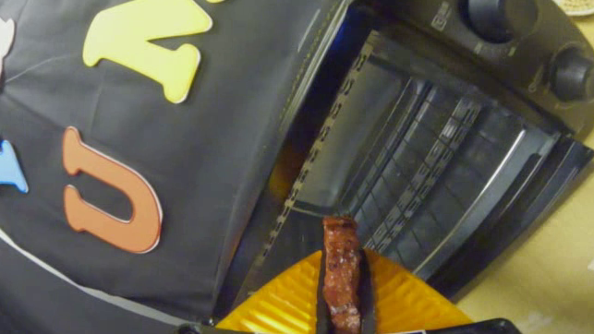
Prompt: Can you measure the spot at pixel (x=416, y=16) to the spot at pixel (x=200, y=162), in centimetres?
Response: 52.1 cm.

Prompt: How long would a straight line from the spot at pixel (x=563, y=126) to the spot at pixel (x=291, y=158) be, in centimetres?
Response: 17.4 cm.

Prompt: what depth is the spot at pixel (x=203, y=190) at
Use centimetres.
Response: 57.8 cm.

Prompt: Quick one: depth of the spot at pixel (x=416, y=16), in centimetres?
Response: 9.8 cm.

